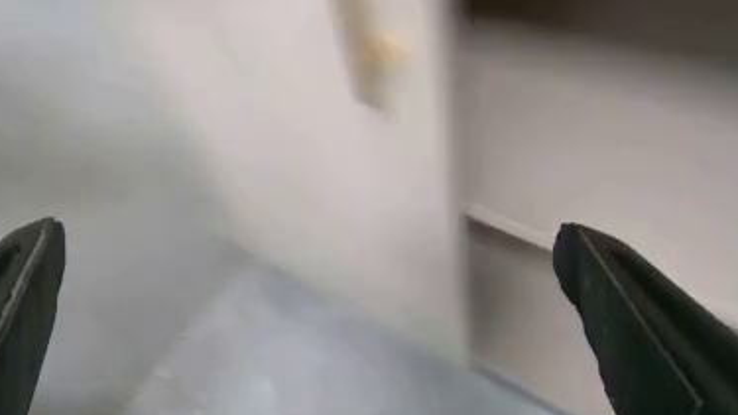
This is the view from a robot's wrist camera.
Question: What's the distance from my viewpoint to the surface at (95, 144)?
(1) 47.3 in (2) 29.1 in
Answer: (2) 29.1 in

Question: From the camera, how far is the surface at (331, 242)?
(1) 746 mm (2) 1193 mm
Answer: (1) 746 mm

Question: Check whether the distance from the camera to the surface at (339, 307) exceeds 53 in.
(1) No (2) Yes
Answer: (1) No

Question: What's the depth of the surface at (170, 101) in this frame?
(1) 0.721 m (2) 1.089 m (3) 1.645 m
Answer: (1) 0.721 m

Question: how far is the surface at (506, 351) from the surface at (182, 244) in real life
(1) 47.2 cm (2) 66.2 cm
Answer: (1) 47.2 cm

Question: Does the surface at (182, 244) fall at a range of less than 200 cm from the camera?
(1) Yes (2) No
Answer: (1) Yes

